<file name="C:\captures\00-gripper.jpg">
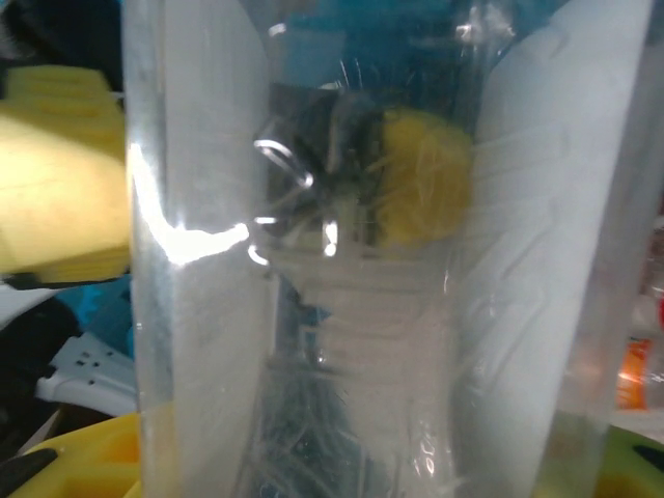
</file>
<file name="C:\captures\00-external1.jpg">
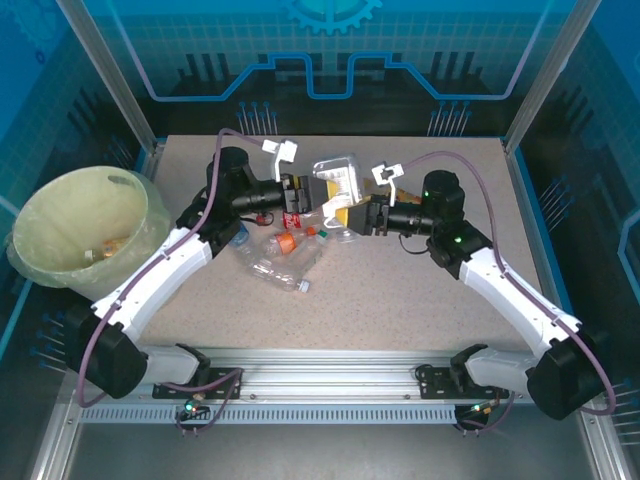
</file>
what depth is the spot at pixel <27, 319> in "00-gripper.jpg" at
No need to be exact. 40 centimeters
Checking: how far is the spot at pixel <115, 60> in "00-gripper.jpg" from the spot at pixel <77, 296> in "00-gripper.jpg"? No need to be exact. 60 centimeters
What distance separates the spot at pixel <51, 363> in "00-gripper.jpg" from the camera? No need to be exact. 40 centimeters
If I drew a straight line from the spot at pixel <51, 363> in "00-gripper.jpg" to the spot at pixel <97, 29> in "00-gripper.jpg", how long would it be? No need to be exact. 35 centimeters
